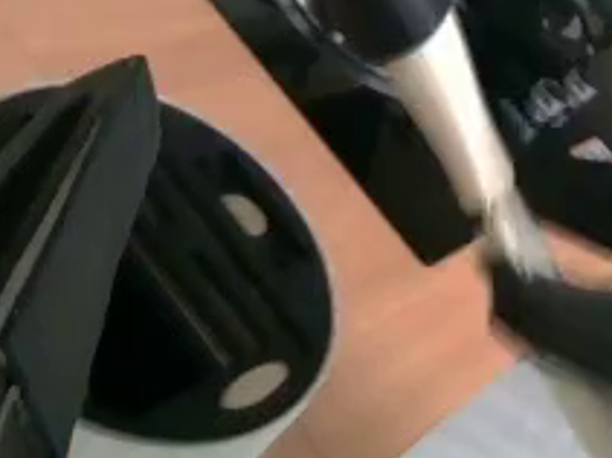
From this vantage point, how far off is the holder near (x=187, y=276)?
Options: 31.6 cm | 17.9 cm
Answer: 31.6 cm
Do you think the point at (x=247, y=36) or the point at (x=163, y=430) is closer to the camera?
Options: the point at (x=247, y=36) | the point at (x=163, y=430)
Answer: the point at (x=163, y=430)
Could you estimate how far the point at (x=216, y=386) is from the camera?
Options: 29.3 cm | 18.4 cm | 11.5 cm | 7.2 cm
Answer: 29.3 cm
How much distance separates the camera from the point at (x=436, y=357)?
Options: 111.1 cm | 68.5 cm
Answer: 68.5 cm
I'd like to know which is nearer the camera: the point at (x=323, y=123) or the point at (x=233, y=320).
Options: the point at (x=323, y=123) | the point at (x=233, y=320)
Answer: the point at (x=233, y=320)
Give me the depth of the point at (x=256, y=421).
Options: 29.1 cm | 96.8 cm | 176.7 cm | 53.1 cm
Answer: 29.1 cm
Using depth, how far is the holder near (x=187, y=276) from the point at (x=163, y=430)?
Options: 9.6 cm | 5.8 cm | 3.6 cm
Answer: 5.8 cm
